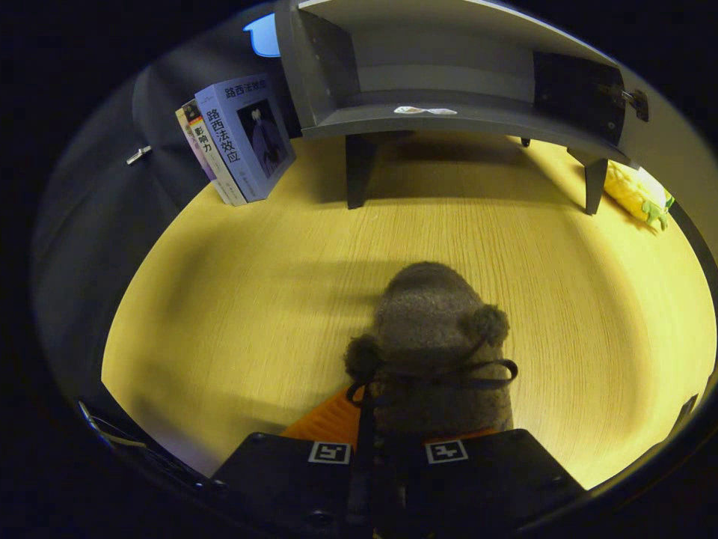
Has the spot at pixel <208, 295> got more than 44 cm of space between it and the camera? no
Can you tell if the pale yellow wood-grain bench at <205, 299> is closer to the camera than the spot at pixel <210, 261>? yes
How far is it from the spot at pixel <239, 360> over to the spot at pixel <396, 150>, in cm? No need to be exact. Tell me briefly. 40 cm or so.
